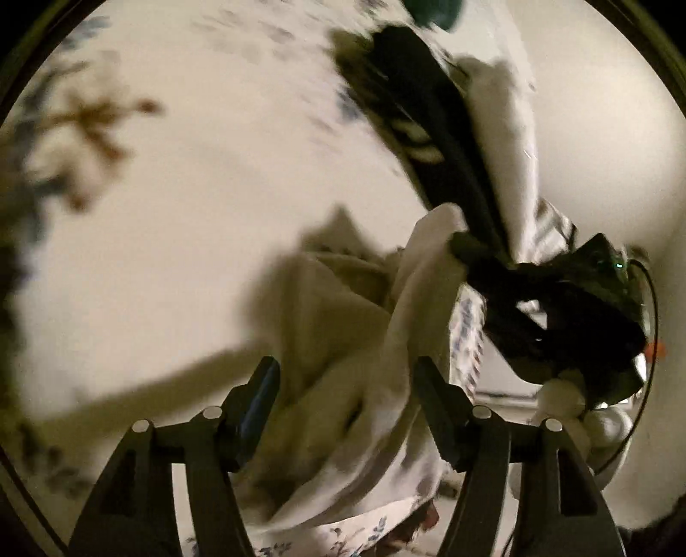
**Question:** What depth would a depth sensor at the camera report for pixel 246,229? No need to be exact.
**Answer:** 14 centimeters

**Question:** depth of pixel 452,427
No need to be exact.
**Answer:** 7 centimeters

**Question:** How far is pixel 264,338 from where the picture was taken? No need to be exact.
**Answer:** 15 centimeters

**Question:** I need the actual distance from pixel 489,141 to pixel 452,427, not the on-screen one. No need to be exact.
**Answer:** 30 centimeters

